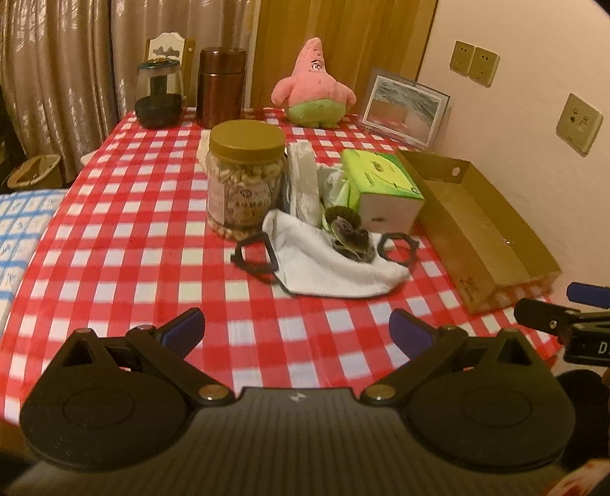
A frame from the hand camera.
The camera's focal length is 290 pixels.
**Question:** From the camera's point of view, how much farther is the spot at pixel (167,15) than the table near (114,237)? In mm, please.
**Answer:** Roughly 691 millimeters.

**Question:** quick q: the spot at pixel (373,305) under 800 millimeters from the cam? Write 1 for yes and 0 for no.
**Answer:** 1

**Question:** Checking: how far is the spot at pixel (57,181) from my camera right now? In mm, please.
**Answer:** About 1405 millimeters from the camera.

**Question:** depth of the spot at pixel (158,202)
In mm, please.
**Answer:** Somewhere near 414 millimeters.

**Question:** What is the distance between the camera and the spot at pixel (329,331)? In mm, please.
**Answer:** It's 300 millimeters away.

